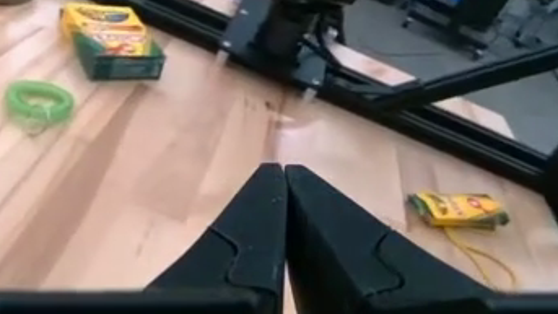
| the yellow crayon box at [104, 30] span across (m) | 0.077 |
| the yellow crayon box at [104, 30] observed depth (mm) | 512 |
